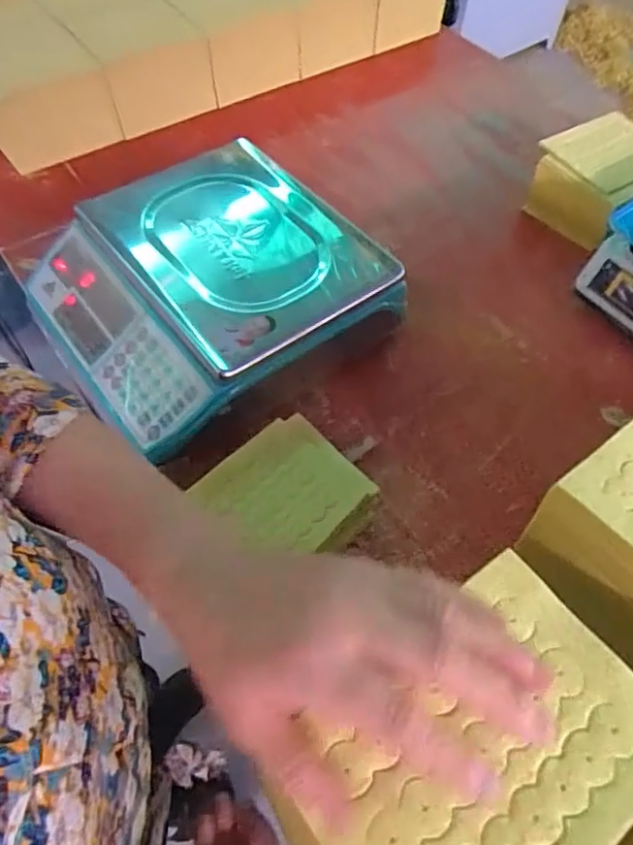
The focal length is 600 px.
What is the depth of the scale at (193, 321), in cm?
64.2
